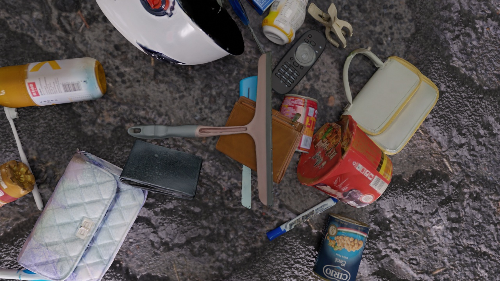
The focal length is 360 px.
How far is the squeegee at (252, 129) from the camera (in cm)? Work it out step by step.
Opposite edges: (267, 52), (267, 205)
Physical size across the view: about 25.5 cm
Size in pixels = 205 - 52 = 153 px
Depth = focal length * physical size / size in pixels = 360 * 25.5 / 153 = 60.0 cm
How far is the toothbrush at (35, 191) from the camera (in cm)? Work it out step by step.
Opposite edges: (10, 107), (39, 210)
Physical size across the view: about 17.5 cm
Size in pixels = sqrt((39 - 10)^2 + (210 - 107)^2) = 107 px
Depth = focal length * physical size / size in pixels = 360 * 17.5 / 107 = 58.9 cm
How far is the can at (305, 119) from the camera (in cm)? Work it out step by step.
Opposite edges: (298, 95), (298, 151)
Physical size across the view: about 9.9 cm
Size in pixels = 151 - 95 = 56 px
Depth = focal length * physical size / size in pixels = 360 * 9.9 / 56 = 63.6 cm
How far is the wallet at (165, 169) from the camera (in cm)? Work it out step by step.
Opposite edges: (126, 161), (198, 182)
Physical size across the view: about 12.2 cm
Size in pixels = sqrt((198 - 126)^2 + (182 - 161)^2) = 75 px
Depth = focal length * physical size / size in pixels = 360 * 12.2 / 75 = 58.6 cm
